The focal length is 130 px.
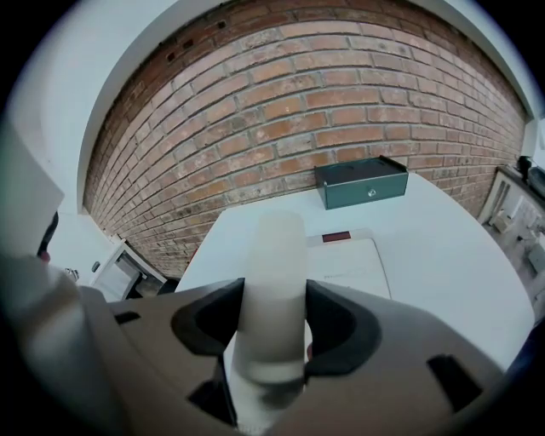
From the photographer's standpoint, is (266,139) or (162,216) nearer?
(266,139)

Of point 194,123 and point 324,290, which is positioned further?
point 194,123

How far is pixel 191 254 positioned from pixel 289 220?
37.34 inches

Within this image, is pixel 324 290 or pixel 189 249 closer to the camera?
pixel 324 290

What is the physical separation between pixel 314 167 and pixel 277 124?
17.6 centimetres

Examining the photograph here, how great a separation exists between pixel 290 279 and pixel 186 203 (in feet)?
2.08

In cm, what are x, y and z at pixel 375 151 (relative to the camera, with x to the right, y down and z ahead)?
(33.6, -22.5, 34.1)

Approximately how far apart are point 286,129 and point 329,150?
15.1cm

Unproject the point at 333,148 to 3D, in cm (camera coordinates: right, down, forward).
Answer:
(18.4, -21.9, 35.9)

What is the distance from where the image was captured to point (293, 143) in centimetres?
36.4

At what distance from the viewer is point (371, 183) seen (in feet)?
0.89

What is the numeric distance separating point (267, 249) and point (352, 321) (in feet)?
0.24

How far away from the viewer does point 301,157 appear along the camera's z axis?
0.39 meters

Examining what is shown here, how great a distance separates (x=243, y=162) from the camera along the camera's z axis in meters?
0.41

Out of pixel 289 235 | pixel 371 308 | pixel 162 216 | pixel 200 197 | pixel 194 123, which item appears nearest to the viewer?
pixel 371 308

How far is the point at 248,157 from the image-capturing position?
1.310ft

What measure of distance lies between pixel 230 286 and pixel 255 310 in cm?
2.4

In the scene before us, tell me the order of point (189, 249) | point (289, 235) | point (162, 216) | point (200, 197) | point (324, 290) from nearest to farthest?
point (324, 290) < point (289, 235) < point (200, 197) < point (162, 216) < point (189, 249)

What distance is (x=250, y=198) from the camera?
0.50 m

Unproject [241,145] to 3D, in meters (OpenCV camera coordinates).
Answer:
(-0.109, -0.234, 0.376)

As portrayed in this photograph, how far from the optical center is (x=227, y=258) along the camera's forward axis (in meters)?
0.30

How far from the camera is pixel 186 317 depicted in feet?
0.13

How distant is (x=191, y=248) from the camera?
75.3 centimetres
